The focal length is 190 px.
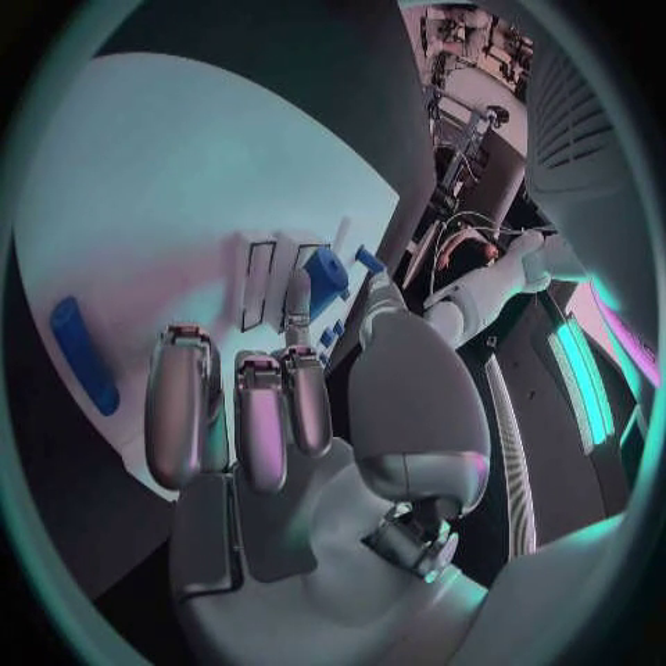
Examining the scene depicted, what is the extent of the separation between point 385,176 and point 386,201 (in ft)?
0.148

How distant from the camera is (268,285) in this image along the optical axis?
12.4 cm

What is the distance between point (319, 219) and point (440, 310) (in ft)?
1.021

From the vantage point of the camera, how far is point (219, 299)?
4.23 inches

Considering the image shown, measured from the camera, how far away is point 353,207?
17.5cm

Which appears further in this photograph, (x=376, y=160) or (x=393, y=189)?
(x=393, y=189)

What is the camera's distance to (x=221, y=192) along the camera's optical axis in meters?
0.073

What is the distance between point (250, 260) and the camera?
0.099 m

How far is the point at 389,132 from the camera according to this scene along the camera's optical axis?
0.149m

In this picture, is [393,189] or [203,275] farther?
[393,189]

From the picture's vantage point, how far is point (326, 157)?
113 mm

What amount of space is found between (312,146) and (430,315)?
0.344 metres

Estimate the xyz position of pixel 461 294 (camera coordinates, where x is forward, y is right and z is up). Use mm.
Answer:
(342, 288, 66)

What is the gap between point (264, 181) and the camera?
89mm

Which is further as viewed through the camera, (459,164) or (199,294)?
(459,164)

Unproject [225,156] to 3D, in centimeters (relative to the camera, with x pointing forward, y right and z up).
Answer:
(6.4, -4.8, 6.6)

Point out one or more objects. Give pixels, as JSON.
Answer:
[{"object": "blue cylinder", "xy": [83, 354]}]

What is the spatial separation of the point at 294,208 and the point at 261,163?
4.0cm
